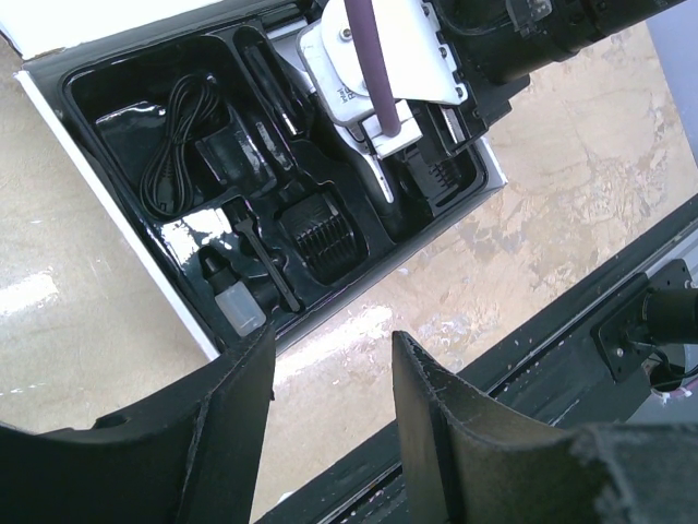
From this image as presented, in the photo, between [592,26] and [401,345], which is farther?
[592,26]

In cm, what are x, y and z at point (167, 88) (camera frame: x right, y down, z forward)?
(-12.9, -12.1, 28.9)

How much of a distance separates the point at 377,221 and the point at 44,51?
0.218m

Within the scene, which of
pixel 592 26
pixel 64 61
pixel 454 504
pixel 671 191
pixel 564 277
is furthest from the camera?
pixel 671 191

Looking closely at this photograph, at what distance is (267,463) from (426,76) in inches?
11.01

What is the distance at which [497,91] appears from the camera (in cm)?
22.8

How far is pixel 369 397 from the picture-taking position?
354 millimetres

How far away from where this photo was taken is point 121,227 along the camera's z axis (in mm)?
233

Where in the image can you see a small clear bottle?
[236, 307]

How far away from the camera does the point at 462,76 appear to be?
0.677ft

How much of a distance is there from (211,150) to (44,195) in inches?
4.27

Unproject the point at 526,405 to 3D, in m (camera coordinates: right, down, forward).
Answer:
(0.169, 0.139, 0.421)

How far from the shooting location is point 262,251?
274 mm

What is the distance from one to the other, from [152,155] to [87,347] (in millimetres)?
133

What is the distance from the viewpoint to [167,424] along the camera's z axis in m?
0.068

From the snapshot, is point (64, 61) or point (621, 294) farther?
point (621, 294)

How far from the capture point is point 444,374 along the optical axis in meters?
0.101

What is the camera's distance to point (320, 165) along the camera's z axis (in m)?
0.298

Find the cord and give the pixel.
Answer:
(179, 137)
